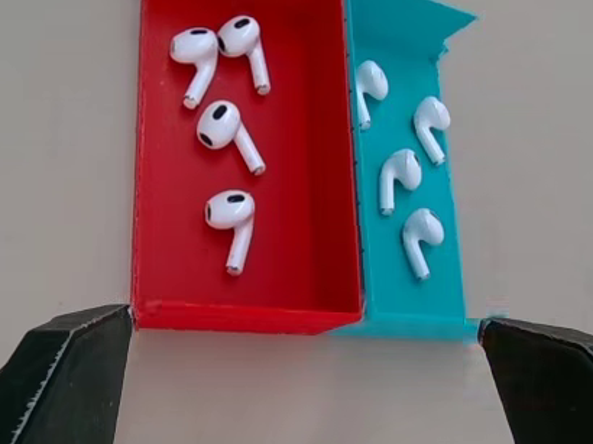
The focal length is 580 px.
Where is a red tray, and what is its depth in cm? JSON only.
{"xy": [298, 287], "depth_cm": 22.6}
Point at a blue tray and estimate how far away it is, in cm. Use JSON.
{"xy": [398, 28], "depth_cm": 27.4}
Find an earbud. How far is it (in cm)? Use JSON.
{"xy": [230, 208], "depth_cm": 21.1}
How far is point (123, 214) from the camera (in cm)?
20.8
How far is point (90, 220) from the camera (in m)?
0.202
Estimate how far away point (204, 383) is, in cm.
20.3
